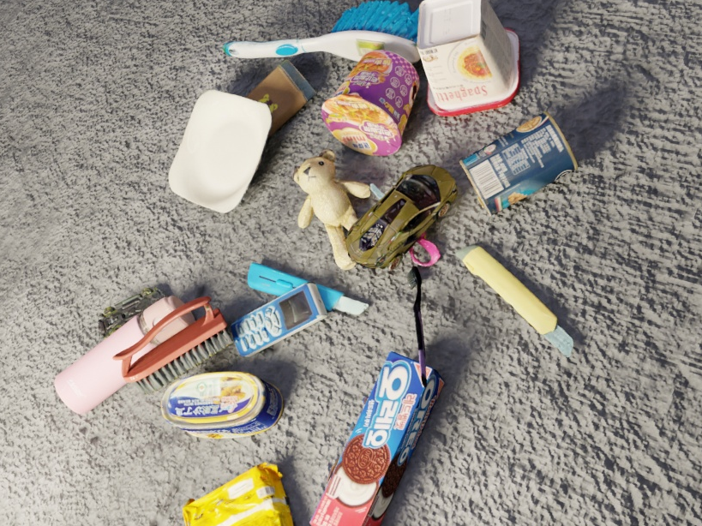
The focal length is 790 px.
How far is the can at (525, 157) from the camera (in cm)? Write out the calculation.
Edge pixels: (473, 189), (564, 135)
True span across the view ≈ 12.0 cm
Apparent span = √((564 − 473)² + (189 − 135)²) = 106 px
Distance from the camera = focal length × true span / apparent span = 790 × 12.0 / 106 = 89.4 cm
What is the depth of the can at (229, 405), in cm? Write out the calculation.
Edge pixels: (160, 404), (283, 404)
True span across the view ≈ 15.0 cm
Apparent span = 283 − 160 = 123 px
Distance from the camera = focal length × true span / apparent span = 790 × 15.0 / 123 = 96.3 cm
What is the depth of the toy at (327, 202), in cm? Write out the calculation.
Edge pixels: (335, 153), (335, 262)
True span across the view ≈ 13.8 cm
Apparent span = 262 − 153 = 109 px
Distance from the camera = focal length × true span / apparent span = 790 × 13.8 / 109 = 100.0 cm
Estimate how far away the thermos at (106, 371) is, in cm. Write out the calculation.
Edge pixels: (59, 398), (183, 303)
True span across the view ≈ 20.9 cm
Apparent span = √((183 − 59)² + (398 − 303)²) = 156 px
Distance from the camera = focal length × true span / apparent span = 790 × 20.9 / 156 = 105.8 cm
